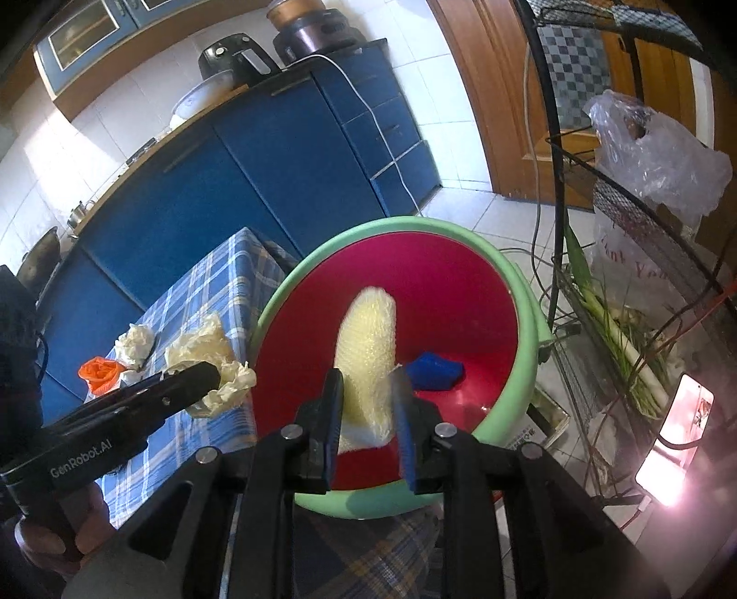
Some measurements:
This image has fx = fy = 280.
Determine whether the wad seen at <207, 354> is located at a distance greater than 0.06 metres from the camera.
Yes.
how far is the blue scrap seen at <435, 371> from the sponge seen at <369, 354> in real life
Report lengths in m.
0.281
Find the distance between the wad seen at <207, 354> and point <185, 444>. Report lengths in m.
0.091
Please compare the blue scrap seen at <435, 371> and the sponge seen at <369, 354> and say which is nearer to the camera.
sponge
